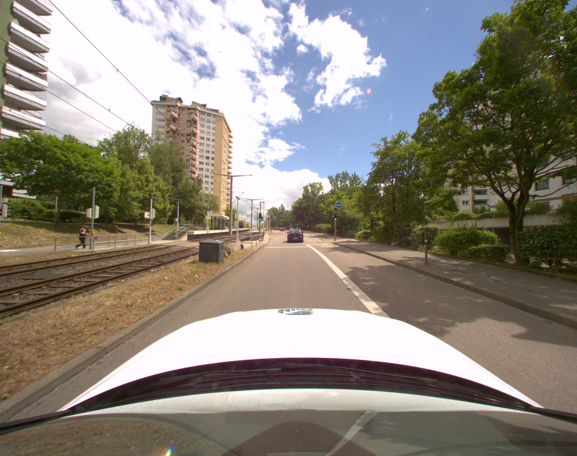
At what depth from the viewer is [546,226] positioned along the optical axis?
6205 millimetres

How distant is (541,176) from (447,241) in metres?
4.02

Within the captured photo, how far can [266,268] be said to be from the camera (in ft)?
26.7

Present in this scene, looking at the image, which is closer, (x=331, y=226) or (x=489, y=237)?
(x=489, y=237)

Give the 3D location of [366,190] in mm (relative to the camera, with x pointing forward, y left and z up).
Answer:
(16775, -5745, 2788)

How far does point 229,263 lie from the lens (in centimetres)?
848

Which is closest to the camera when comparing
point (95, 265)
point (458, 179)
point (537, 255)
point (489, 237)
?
point (537, 255)

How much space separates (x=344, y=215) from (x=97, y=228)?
30.5 m

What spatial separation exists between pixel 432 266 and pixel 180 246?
1623cm

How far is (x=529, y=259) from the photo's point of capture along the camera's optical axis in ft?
22.2

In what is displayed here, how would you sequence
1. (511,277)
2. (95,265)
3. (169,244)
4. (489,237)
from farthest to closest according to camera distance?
(169,244)
(489,237)
(95,265)
(511,277)

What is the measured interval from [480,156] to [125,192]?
34050mm

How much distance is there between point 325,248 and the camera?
16122 mm

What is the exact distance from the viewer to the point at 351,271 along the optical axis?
7449 millimetres

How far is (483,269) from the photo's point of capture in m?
6.82

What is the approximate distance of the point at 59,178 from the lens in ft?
65.2

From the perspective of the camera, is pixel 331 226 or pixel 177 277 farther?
pixel 331 226

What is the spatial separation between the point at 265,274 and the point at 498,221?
27.5m

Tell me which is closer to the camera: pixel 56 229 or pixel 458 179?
pixel 458 179

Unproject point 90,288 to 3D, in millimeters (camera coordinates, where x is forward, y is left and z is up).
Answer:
(5573, 5207, -1576)

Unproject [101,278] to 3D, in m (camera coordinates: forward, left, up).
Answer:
(7.11, 6.31, -1.68)

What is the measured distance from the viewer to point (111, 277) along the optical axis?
7282 mm

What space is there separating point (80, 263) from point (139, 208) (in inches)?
1031
